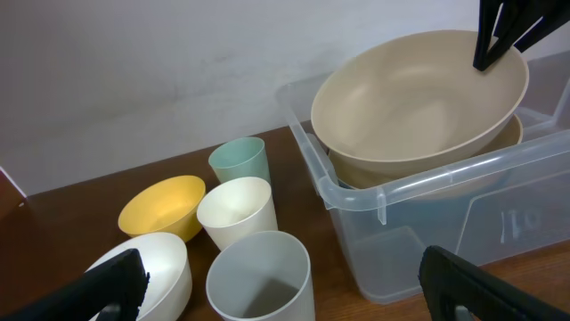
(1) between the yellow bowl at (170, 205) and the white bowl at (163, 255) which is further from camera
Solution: The yellow bowl.
